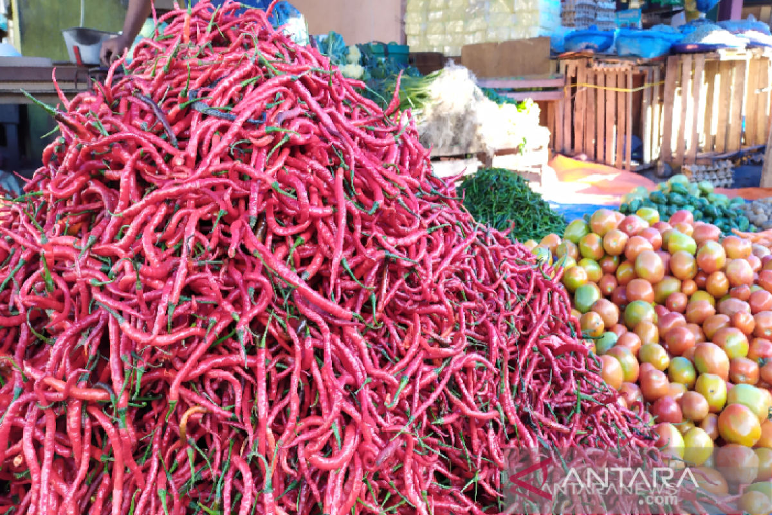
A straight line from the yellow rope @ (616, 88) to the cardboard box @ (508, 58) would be sixty-six centimetres long.
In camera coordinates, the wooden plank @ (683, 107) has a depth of three hundred fifty-one centimetres.
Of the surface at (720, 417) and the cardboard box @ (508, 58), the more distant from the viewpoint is the cardboard box @ (508, 58).
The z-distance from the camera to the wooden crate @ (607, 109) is three hundred seventy-one centimetres.
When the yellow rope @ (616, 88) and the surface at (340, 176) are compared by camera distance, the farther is the yellow rope @ (616, 88).
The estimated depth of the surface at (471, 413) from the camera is one hundred thirty-six centimetres.
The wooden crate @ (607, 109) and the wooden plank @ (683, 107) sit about thirty-seven centimetres from each other.
